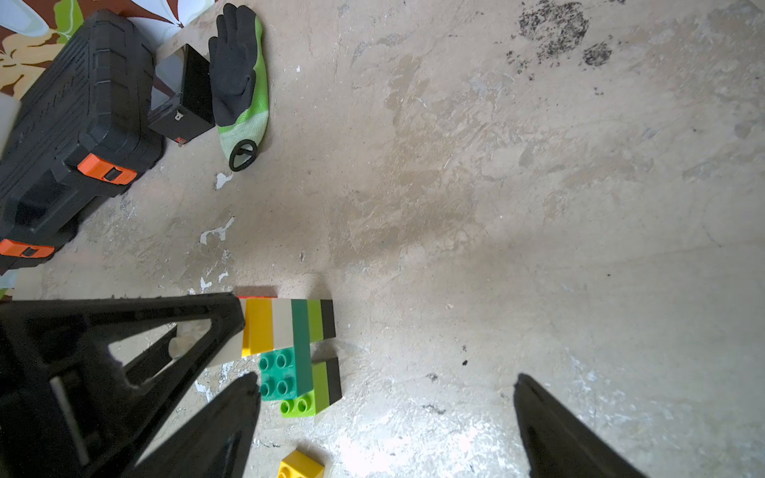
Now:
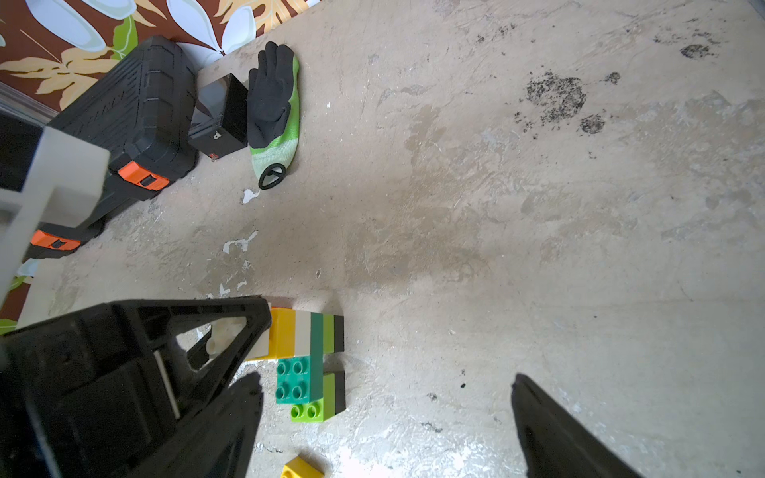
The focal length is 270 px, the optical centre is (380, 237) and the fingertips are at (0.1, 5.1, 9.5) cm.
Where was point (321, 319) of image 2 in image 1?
[306, 306]
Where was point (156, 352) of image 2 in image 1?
[55, 379]
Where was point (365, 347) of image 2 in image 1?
[358, 330]
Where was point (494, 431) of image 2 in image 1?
[501, 408]
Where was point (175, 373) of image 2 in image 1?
[92, 399]
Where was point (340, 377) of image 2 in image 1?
[334, 365]
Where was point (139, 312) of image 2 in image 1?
[29, 327]
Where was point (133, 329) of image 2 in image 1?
[16, 352]
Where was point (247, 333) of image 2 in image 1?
[209, 339]
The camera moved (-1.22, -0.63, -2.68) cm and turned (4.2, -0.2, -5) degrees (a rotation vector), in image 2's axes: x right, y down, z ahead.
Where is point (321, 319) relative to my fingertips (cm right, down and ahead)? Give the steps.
Same point in image 1: (306, 306)
Lens distortion: small
Corrected for the turn = (306, 306) rotated by (-4.2, 0.2, 5) degrees = (299, 321)
Parallax in x = 299 - 321 = -22 px
Pixels from centre = 299 - 380 = -81 px
Depth = (focal length * move right - pixels from centre * move ahead) / parallax = (270 * (-1.22) - (-81) * (-2.68)) / (-22) = (-329.4 - 217.08) / (-22) = -546.48 / (-22) = 24.8 cm
Right of the camera: about -5.4 cm
Down from the camera: about 7.0 cm
From the fingertips = (right, down, depth) - fingertips = (-5.4, 7.0, 24.8) - (0.1, 5.1, 9.5) = (-5.5, 1.9, 15.3) cm
Between the fingers? no
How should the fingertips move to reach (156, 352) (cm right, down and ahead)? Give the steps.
Same point in image 1: (55, 379)
Lens distortion: small
Corrected for the turn = (55, 379) rotated by (-4.2, 0.2, 5) degrees = (32, 374)
Parallax in x = 32 - 156 = -124 px
Pixels from centre = 32 - 380 = -348 px
Depth = (focal length * move right - pixels from centre * move ahead) / parallax = (270 * (-1.22) - (-348) * (-2.68)) / (-124) = (-329.4 - 932.64) / (-124) = -1262.04 / (-124) = 10.2 cm
Right of the camera: about -8.5 cm
Down from the camera: about 4.1 cm
From the fingertips = (right, down, depth) - fingertips = (-8.5, 4.1, 10.2) - (0.1, 5.1, 9.5) = (-8.6, -1.0, 0.7) cm
Between the fingers? no
